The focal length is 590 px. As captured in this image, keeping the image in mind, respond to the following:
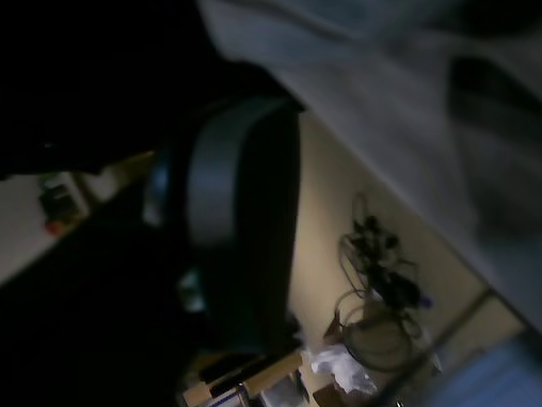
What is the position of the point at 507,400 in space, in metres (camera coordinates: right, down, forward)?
(0.101, 0.085, 0.238)

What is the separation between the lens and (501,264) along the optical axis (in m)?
0.158

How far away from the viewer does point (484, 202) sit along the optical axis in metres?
0.153

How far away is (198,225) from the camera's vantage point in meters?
0.084

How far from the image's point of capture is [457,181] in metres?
0.162

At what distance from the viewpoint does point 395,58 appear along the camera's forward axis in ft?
0.526

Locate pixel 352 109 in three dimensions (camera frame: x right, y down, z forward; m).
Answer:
(0.029, -0.033, 0.203)

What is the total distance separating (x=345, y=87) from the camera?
200mm

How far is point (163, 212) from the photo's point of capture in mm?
82

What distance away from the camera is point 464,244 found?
0.566ft

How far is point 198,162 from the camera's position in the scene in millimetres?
85
